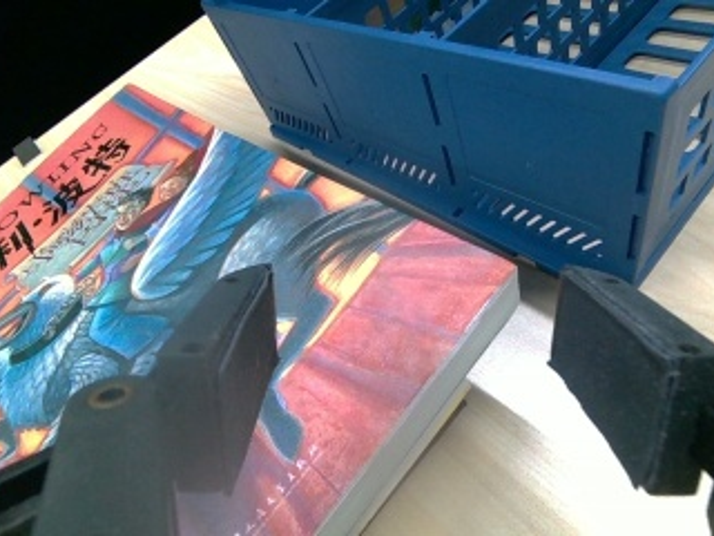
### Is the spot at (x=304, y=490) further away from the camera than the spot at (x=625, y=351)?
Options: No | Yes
Yes

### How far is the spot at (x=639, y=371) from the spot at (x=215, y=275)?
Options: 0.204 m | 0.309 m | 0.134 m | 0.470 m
0.134 m

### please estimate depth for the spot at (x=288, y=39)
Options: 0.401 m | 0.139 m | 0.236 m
0.236 m

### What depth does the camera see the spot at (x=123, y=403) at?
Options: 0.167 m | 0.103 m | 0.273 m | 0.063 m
0.063 m

